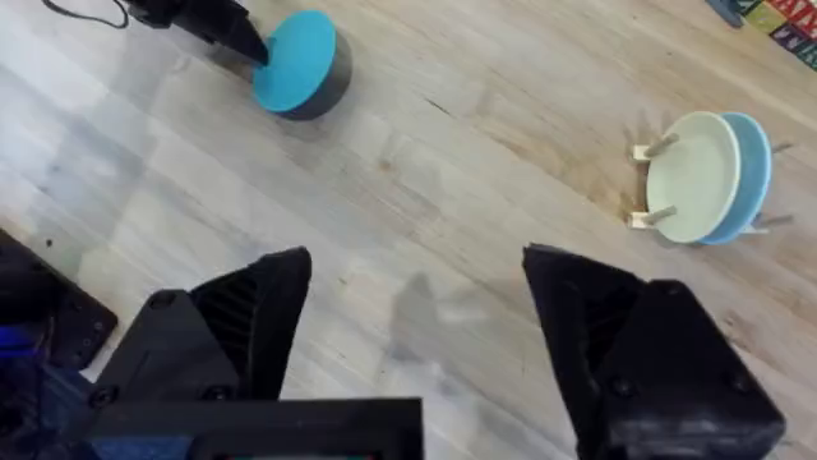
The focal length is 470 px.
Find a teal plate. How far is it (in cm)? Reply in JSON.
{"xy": [292, 58], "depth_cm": 48.9}
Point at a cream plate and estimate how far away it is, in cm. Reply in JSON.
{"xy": [691, 173], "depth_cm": 40.6}
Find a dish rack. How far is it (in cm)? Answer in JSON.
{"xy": [654, 151], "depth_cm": 45.4}
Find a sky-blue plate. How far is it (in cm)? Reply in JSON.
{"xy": [756, 161], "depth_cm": 36.3}
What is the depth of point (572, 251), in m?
0.48
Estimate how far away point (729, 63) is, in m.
0.48
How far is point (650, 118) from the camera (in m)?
0.48
